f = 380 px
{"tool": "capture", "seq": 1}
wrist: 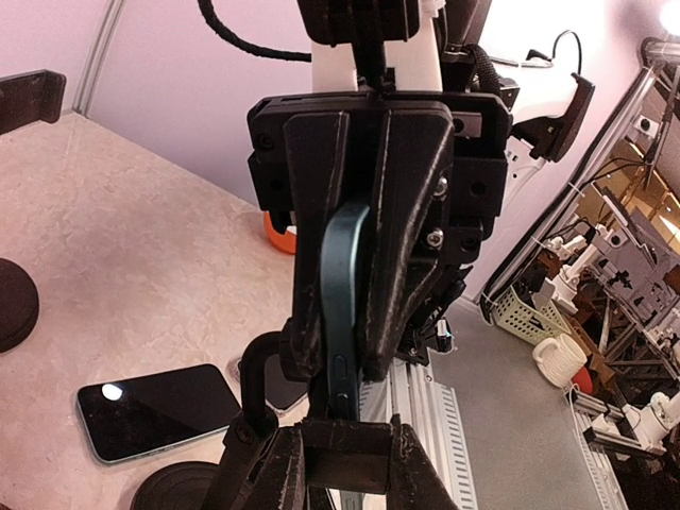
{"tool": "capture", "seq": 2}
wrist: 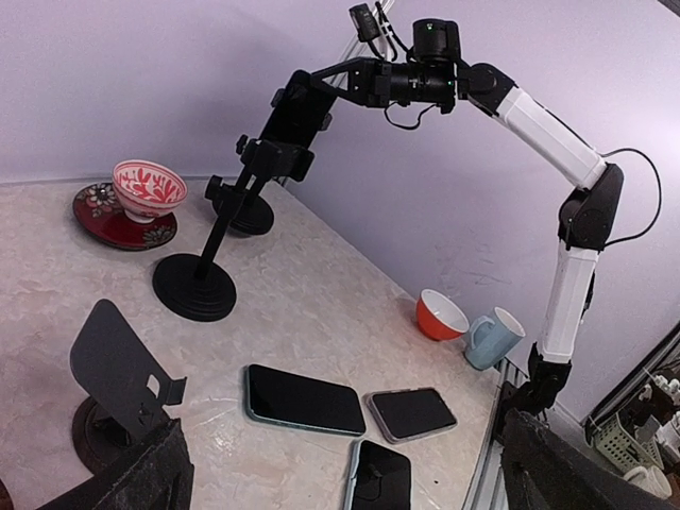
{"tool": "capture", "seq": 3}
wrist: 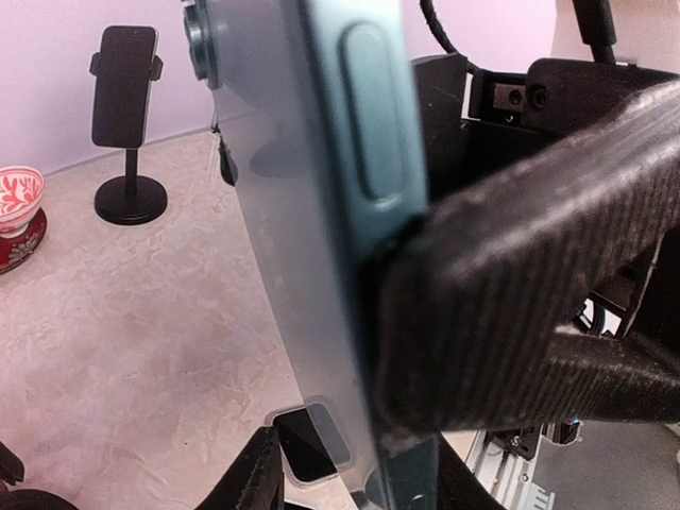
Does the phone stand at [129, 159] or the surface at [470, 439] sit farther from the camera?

the phone stand at [129, 159]

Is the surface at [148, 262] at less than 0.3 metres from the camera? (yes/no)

no

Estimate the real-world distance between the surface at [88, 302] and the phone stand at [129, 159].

roughly 0.207 metres

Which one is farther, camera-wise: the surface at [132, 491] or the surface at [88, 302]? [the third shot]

the surface at [88, 302]

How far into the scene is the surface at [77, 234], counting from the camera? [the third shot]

roughly 0.409 metres

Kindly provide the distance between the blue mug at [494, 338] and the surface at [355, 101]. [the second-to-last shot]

roughly 0.482 metres

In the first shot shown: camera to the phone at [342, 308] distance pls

roughly 0.081 metres

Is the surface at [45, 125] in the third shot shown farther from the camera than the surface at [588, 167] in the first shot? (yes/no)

no

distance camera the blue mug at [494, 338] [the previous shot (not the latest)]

roughly 0.650 metres

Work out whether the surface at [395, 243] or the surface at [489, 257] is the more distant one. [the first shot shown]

the surface at [489, 257]

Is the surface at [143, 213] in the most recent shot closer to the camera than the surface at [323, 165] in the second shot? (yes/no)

yes

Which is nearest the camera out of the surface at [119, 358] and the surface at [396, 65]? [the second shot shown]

the surface at [119, 358]

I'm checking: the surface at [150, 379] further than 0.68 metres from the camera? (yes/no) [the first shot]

no

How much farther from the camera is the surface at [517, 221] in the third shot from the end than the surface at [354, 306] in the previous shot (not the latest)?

0.110 metres

